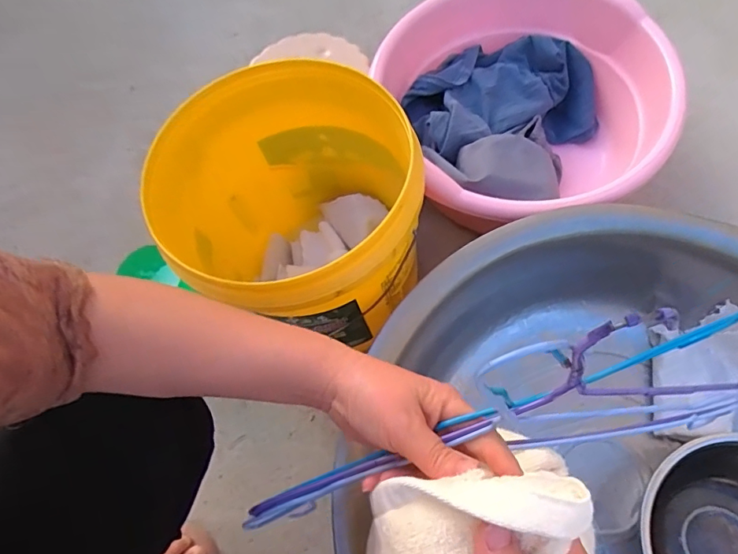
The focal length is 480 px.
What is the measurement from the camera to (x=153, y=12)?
3.323 feet

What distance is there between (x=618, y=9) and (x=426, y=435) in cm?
64.3

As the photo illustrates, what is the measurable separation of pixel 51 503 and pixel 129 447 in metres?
0.071

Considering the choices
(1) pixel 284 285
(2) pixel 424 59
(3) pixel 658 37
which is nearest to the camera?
(1) pixel 284 285

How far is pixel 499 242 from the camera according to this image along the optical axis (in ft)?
1.676

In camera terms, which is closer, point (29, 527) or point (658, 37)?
point (29, 527)

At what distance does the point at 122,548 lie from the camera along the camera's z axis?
0.475 meters

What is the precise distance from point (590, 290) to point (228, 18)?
88.3 centimetres

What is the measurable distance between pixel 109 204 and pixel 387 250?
683 mm

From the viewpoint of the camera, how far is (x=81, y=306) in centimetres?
29.9

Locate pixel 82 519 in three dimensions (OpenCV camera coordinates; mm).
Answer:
(-263, 227, 466)

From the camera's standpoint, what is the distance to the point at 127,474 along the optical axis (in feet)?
1.579

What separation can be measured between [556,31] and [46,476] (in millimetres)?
813

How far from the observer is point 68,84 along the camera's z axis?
3.236 ft

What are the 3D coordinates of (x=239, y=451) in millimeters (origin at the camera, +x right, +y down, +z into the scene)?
(-162, 225, 624)

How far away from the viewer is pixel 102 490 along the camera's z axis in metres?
0.473

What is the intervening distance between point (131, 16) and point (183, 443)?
0.871m

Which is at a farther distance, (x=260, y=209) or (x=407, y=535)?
(x=260, y=209)

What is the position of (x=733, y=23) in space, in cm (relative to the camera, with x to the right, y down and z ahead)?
(61.6, -42.7, 76.2)

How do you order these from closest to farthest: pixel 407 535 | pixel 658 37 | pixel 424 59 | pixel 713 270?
pixel 407 535 → pixel 713 270 → pixel 658 37 → pixel 424 59

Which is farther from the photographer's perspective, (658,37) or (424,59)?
(424,59)

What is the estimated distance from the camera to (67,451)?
453mm

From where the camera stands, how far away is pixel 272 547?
1.836ft
